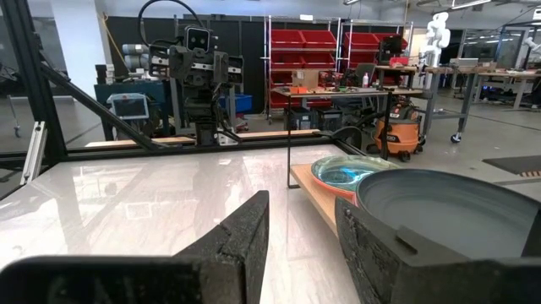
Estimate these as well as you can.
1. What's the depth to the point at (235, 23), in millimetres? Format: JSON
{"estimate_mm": 3648}
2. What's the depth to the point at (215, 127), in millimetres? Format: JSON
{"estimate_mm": 727}
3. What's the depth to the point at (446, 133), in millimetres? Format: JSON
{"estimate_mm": 3681}
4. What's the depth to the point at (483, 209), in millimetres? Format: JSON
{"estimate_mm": 314}
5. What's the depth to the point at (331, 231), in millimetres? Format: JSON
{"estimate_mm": 397}
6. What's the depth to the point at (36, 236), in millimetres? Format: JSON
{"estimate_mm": 379}
